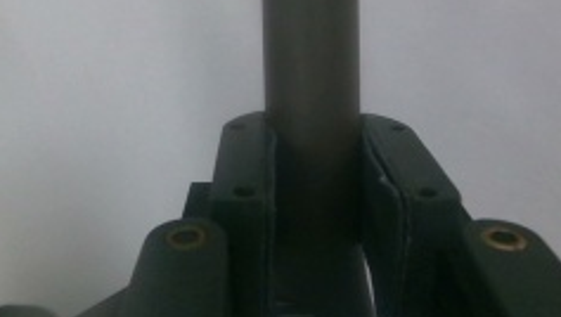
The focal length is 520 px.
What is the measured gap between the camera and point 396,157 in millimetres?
80

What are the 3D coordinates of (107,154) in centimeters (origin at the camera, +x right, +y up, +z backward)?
(-6.8, 0.2, -20.1)

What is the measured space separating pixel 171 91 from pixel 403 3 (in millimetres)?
101

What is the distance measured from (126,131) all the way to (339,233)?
0.455 ft

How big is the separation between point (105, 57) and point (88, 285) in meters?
0.092

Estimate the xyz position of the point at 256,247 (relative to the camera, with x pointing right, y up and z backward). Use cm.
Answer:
(-0.3, -1.2, -6.9)

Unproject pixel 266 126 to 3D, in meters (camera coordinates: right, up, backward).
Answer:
(-0.002, 0.005, -0.085)

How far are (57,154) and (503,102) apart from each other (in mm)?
173

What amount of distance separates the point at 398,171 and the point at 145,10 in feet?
0.573

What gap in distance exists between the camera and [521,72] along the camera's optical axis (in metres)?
0.195

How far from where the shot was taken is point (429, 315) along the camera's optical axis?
0.075 meters

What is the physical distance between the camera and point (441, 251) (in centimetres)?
7.1

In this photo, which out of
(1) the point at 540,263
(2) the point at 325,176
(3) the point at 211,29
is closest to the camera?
(1) the point at 540,263

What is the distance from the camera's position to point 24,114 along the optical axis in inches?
8.23

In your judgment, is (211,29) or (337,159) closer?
(337,159)

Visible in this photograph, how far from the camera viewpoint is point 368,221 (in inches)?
3.33

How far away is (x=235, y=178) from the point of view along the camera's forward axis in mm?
72

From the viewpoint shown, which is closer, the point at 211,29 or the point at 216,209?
the point at 216,209

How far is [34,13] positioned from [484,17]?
0.193 m

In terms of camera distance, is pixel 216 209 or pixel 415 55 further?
pixel 415 55

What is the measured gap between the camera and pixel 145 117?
8.05 inches

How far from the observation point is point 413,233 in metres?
0.070

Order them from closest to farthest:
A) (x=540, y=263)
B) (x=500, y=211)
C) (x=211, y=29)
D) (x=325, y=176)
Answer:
(x=540, y=263)
(x=325, y=176)
(x=500, y=211)
(x=211, y=29)
